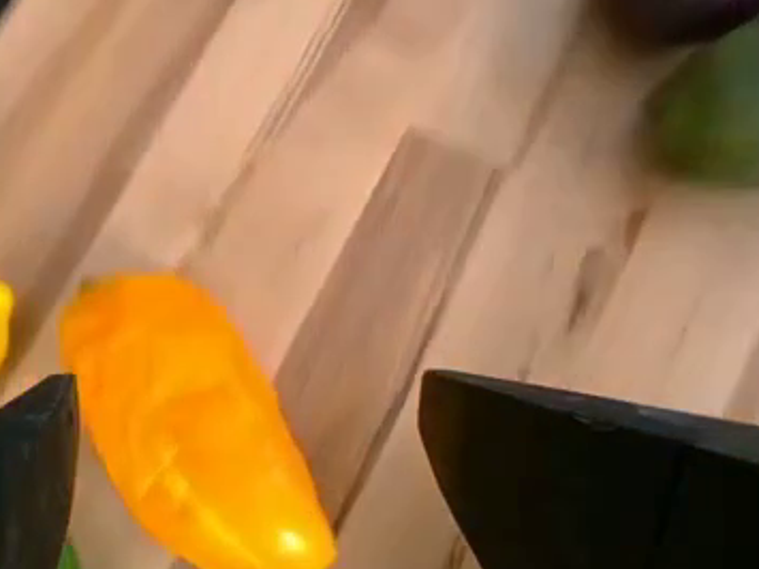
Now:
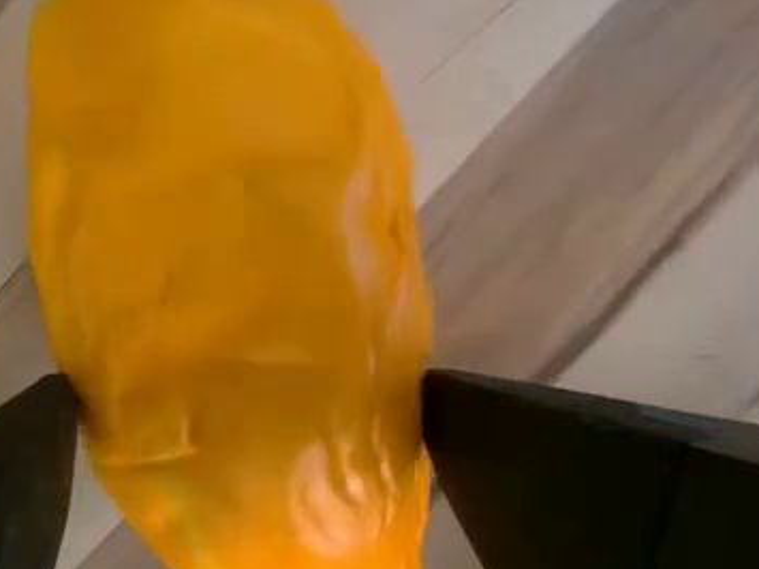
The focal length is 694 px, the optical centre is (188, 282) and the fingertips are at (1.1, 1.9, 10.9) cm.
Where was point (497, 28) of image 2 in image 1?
[302, 254]
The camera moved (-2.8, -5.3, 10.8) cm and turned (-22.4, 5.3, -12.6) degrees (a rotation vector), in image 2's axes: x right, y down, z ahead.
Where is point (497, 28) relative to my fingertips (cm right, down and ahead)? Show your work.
Match in image 1: (302, 254)
Lens distortion: small
With the camera's turn undone = (302, 254) rotated by (22.4, -5.3, 12.6) degrees = (279, -11)
Disparity in x = 279 - 497 = -218 px
Pixels from centre = 279 - 188 = 91 px
Depth = (focal length * move right - pixels from centre * move ahead) / disparity = (694 * (-2.8) - 91 * 10.8) / (-218) = (-1943.2 - 982.8) / (-218) = -2926 / (-218) = 13.4 cm
Right of the camera = (x - centre x) * depth / focal length = (497 - 188) * 13.4 / 694 = 6.0 cm
Down from the camera = (y - centre y) * depth / focal length = (28 - 282) * 13.4 / 694 = -4.9 cm
Offset = (right, down, depth) - fingertips = (6.0, -4.9, 13.4) - (1.1, 1.9, 10.9) = (4.9, -6.8, 2.5) cm
Is that point where the fingertips would close? no
